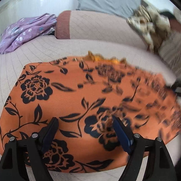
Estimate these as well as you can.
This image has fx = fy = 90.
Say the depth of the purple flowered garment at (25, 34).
Approx. 32.1 centimetres
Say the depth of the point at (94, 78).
Approx. 18.9 centimetres
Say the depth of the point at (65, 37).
Approx. 45.4 centimetres
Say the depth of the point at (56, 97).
Approx. 14.1 centimetres
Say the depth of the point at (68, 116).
Approx. 12.2 centimetres
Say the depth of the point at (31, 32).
Approx. 33.9 centimetres
